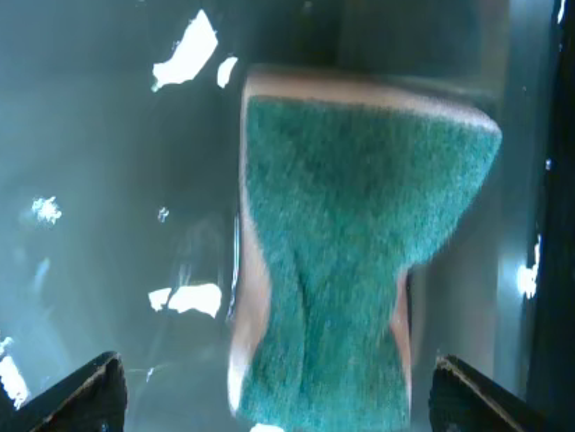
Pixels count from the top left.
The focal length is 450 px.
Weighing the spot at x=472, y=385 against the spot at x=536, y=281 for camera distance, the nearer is the spot at x=472, y=385.
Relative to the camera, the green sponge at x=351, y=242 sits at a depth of 100 mm.
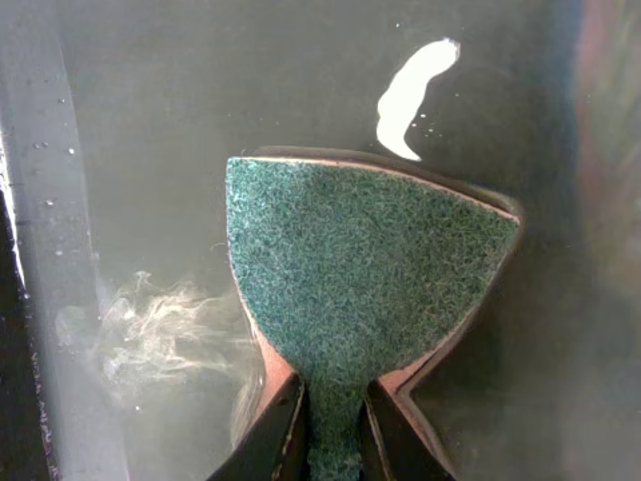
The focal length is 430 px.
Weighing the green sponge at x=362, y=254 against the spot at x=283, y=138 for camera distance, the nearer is the green sponge at x=362, y=254.
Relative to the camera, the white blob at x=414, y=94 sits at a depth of 97 mm.
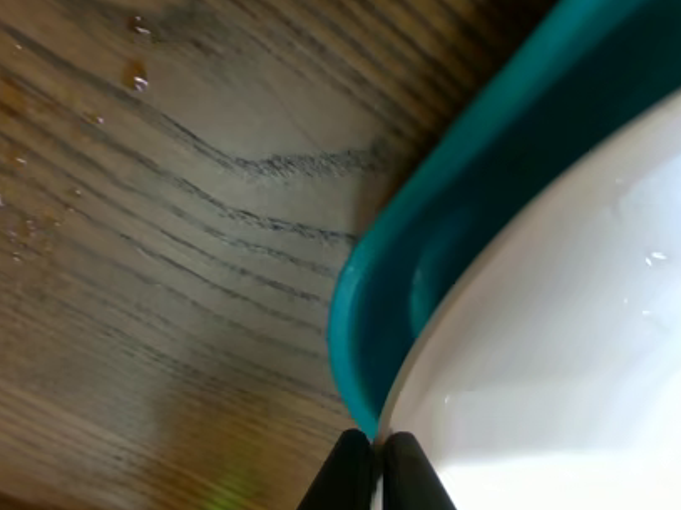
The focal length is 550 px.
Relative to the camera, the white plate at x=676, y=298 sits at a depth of 97 mm.
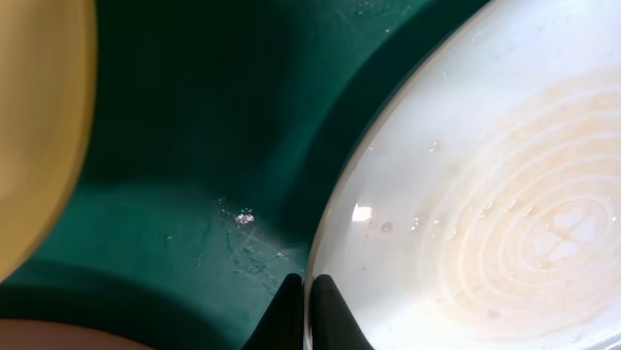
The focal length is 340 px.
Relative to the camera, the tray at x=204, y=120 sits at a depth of 85 mm.
